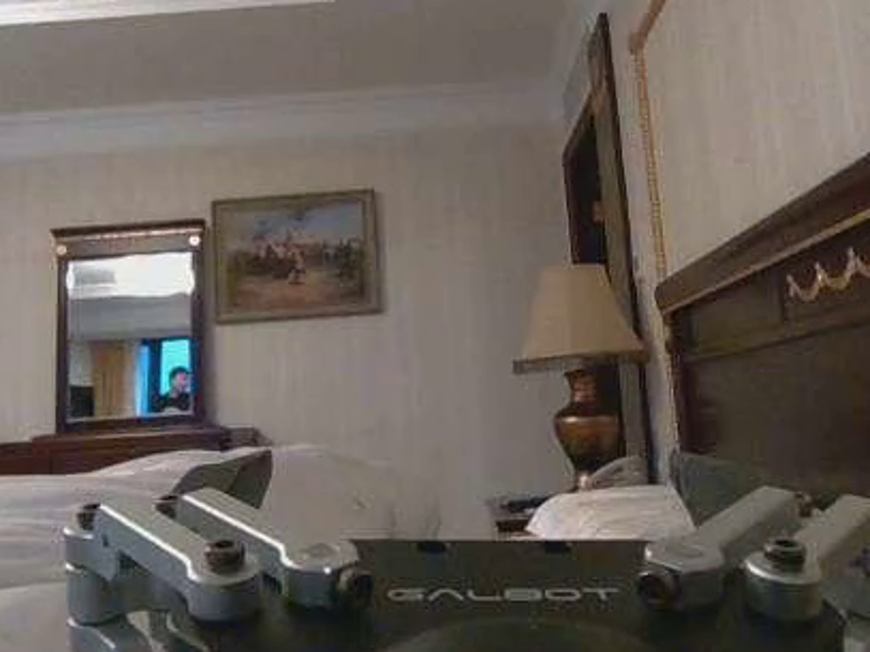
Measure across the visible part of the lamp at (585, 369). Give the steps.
Real size ≈ 54.5 cm
Edges: (539, 282), (621, 437)
Size in the image = √((621 − 539)² + (437 − 282)²) = 175 px
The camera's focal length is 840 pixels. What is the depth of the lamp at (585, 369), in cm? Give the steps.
Depth = focal length × real size / size in the image = 840 × 54.5 / 175 = 261.6 cm
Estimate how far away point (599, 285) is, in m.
2.629
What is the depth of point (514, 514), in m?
2.298
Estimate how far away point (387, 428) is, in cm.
384.6
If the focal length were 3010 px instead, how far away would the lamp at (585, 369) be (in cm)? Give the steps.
Depth = focal length × real size / size in the image = 3010 × 54.5 / 175 = 937.4 cm
